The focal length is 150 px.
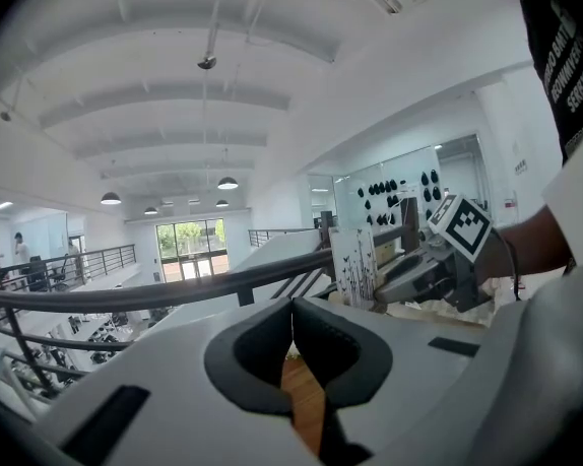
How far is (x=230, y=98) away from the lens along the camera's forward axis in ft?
7.174

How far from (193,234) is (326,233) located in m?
5.373

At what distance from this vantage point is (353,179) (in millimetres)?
3947

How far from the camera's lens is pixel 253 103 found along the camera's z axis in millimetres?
2404

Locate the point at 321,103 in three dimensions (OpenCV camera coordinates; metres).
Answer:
(0.496, -2.108, 1.992)

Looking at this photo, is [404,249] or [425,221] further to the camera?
[425,221]

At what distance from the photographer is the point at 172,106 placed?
1.968 meters

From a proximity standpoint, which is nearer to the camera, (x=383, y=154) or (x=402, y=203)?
(x=402, y=203)

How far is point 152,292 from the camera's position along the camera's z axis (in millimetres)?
402

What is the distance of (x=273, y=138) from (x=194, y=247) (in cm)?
500.5

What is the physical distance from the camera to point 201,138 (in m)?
3.224

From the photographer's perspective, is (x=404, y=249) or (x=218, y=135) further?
(x=218, y=135)

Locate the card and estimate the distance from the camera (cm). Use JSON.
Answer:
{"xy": [354, 263], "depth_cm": 19.7}

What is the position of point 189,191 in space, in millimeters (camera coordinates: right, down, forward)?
(-3953, -1576, 5151)

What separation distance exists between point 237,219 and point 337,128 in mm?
5148

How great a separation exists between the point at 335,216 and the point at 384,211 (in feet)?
4.289

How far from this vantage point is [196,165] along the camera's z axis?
4317mm

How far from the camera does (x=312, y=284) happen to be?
2.410m
